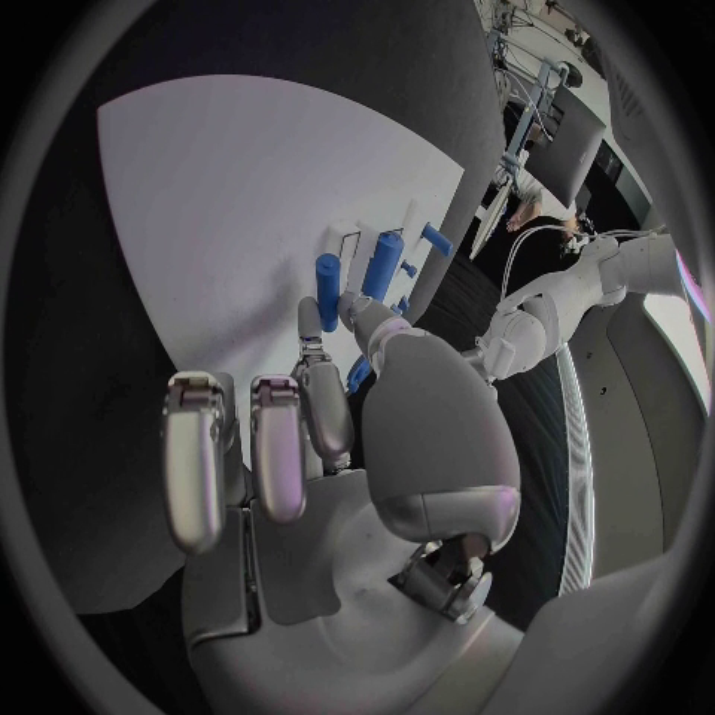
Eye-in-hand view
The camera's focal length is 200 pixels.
Operator: If you stretched a string from the spot at (426,233) straight to the spot at (326,189), how long would it be? (Unit: centimetres)
Robot: About 17.5cm.
Operator: If you stretched a string from the spot at (402,209) straight to the spot at (274,216), how long would it be? (Unit: centimetres)
Robot: About 13.7cm.
Operator: If you stretched a string from the spot at (504,310) straight to the spot at (207,222), how long would it be? (Unit: centimetres)
Robot: About 39.0cm.
Operator: how far away is the spot at (326,189) from the camera in this shot
(Unit: centimetres)
Robot: About 9.8cm.
